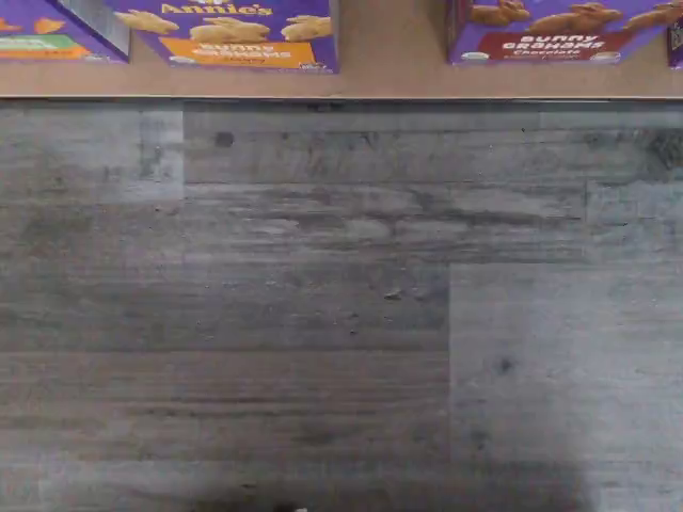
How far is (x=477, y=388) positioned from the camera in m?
0.60

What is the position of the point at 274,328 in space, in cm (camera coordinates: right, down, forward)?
(-7.1, 5.7, 60.3)

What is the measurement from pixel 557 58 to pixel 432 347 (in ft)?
0.89

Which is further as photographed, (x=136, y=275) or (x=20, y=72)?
(x=136, y=275)

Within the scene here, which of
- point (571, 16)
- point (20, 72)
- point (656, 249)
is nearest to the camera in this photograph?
point (571, 16)

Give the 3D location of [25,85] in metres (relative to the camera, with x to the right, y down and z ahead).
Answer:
(-0.268, -0.149, 0.532)

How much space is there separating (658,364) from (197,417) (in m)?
0.43

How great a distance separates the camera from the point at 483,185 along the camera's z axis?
59.7 cm

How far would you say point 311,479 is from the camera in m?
0.61

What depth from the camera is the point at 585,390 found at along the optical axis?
59.9 cm

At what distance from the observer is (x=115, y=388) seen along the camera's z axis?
1.993 feet

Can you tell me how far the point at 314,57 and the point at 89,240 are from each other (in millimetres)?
284

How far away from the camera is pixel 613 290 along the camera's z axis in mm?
596

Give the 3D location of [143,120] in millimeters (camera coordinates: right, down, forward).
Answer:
(-193, -137, 602)

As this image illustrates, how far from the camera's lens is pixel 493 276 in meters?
0.60

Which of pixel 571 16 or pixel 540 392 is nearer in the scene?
pixel 571 16

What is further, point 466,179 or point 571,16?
point 466,179

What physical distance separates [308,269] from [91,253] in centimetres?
20.4

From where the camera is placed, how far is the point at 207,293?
60.4 centimetres

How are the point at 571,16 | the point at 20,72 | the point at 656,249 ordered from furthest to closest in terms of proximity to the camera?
1. the point at 656,249
2. the point at 20,72
3. the point at 571,16

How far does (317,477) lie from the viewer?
606 mm

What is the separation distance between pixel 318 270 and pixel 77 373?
246 millimetres

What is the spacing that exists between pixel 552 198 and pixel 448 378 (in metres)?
0.19
